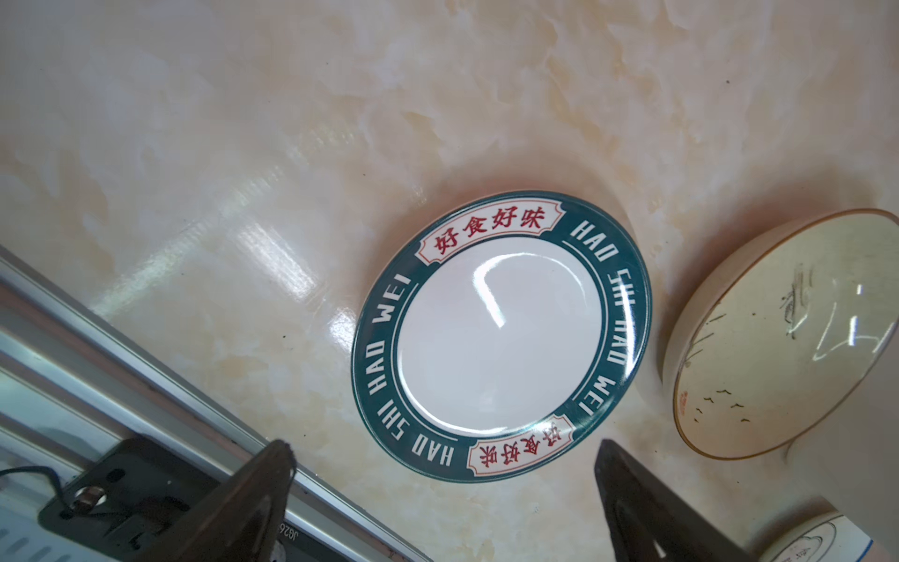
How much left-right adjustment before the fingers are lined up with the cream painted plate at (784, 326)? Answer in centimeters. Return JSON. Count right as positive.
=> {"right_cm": 26.0}
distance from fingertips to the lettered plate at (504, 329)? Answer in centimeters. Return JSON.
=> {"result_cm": 10.7}
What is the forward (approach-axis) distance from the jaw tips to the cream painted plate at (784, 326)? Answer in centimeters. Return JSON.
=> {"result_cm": 13.0}
